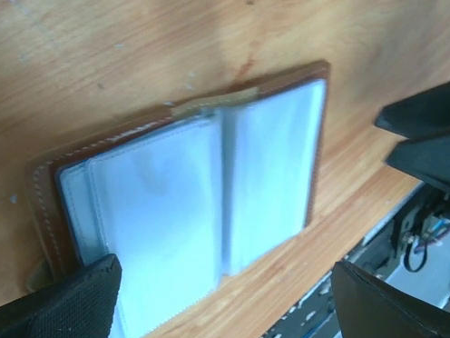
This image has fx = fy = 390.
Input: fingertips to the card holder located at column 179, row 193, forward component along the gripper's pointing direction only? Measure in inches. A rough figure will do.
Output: 1 in
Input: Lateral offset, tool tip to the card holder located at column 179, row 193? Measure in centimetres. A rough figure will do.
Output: Left by 2 cm
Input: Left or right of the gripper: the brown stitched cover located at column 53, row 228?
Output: Left
